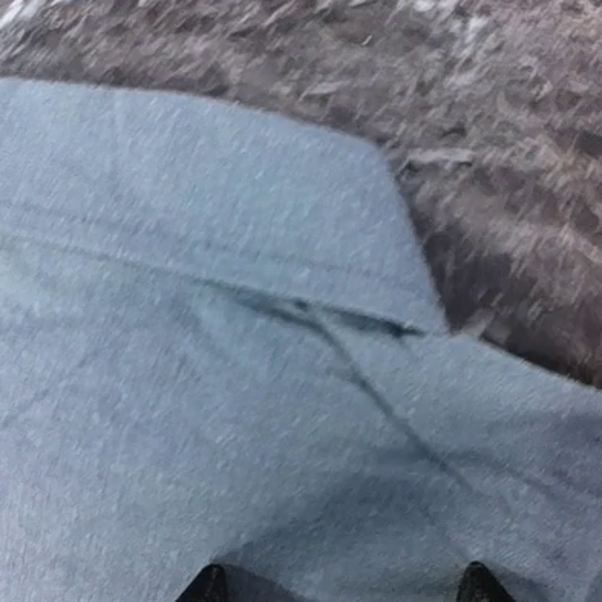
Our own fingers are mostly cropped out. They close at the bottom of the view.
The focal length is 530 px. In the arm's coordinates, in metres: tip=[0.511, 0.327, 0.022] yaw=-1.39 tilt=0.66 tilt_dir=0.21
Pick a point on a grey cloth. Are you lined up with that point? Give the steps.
Grey cloth: pixel (163, 351)
Spot straight below the gripper: (343, 588)
Gap right in the image: about -0.036 m
Gap up in the image: about 0.047 m
Image right, in the arm's axes = (cos(yaw), sin(yaw)) = (cos(-1.39), sin(-1.39)) = (0.180, -0.984)
Image up, in the arm's axes = (-sin(yaw), cos(yaw)) = (0.984, 0.180)
Move = gap right * image right + gap up * image up = -0.036 * (0.180, -0.984) + 0.047 * (0.984, 0.180) = (0.040, 0.044) m
New position = tip + move = (0.511, 0.327) + (0.040, 0.044) = (0.551, 0.371) m
Distance to move = sqrt(0.040^2 + 0.044^2) = 0.059 m
Lined up (within 0.02 m)? 0.059 >= 0.02, so no
